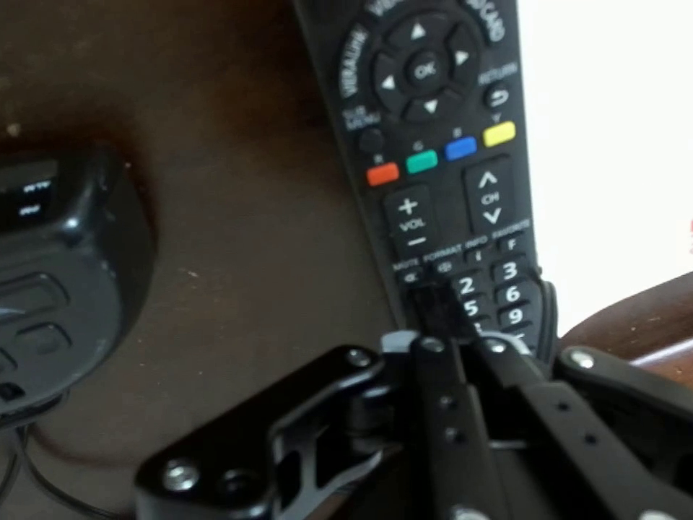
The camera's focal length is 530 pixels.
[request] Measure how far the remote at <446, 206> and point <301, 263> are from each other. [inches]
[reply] 2.3 inches or so.
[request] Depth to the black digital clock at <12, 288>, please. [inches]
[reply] About 4.8 inches.
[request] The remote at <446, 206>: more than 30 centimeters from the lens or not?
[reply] no
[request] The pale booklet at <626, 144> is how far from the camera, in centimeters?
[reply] The depth is 17.0 centimeters.
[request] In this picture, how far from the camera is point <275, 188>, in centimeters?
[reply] Its depth is about 16.4 centimeters.
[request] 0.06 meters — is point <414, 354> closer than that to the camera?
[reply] no
